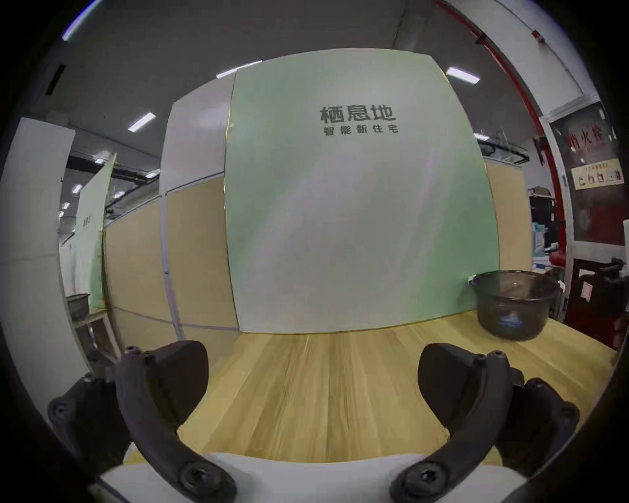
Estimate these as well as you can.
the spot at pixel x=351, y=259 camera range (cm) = 62.6
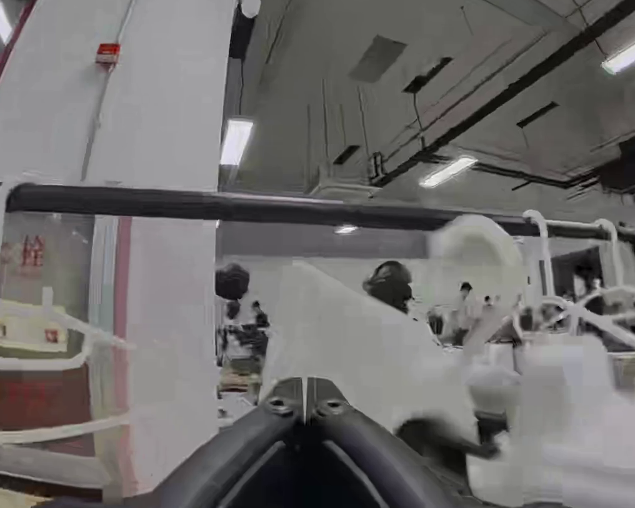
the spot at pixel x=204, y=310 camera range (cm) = 114.6
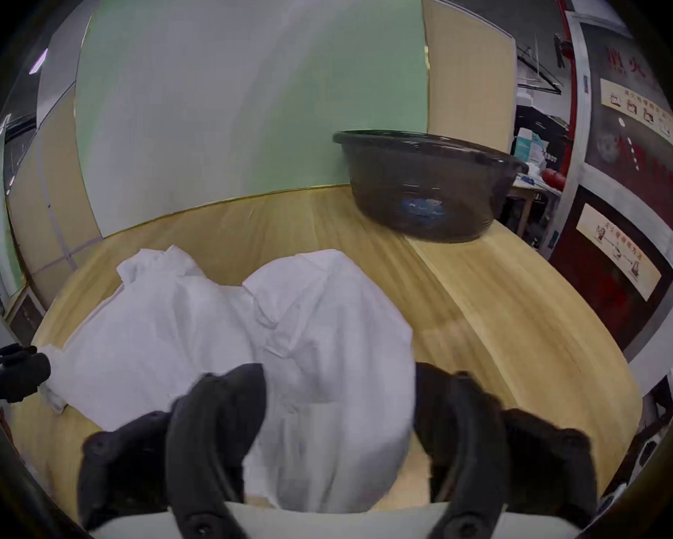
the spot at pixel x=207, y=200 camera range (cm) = 51.0
